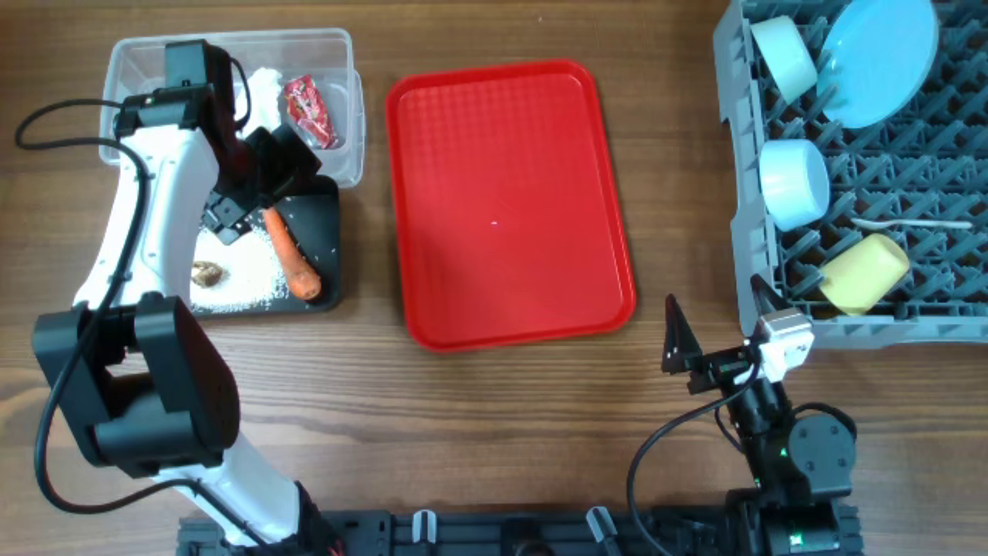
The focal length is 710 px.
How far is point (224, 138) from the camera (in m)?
0.604
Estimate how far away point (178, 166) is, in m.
0.536
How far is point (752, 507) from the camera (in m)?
0.648
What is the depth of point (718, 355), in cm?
67.8
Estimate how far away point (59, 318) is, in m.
0.443
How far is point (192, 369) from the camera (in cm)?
45.1
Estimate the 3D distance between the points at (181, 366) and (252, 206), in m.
0.336
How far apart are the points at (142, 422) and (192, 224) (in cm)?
15.4
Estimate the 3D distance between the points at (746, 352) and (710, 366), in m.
0.040
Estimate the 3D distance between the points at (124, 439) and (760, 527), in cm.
53.2
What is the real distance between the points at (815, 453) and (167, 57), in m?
0.668
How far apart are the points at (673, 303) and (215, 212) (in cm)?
49.2
